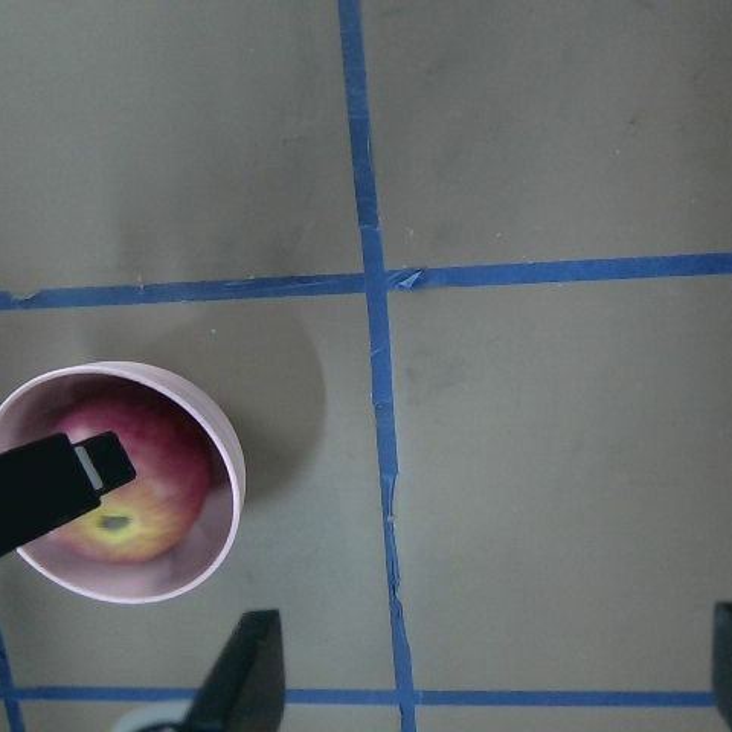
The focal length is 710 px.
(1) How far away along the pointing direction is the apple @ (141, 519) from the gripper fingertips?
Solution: 5.7 inches
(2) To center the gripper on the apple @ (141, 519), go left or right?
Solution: Left
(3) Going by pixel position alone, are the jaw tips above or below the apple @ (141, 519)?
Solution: Below
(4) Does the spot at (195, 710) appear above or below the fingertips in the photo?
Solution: Below
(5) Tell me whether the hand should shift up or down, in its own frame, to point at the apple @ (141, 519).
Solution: Down
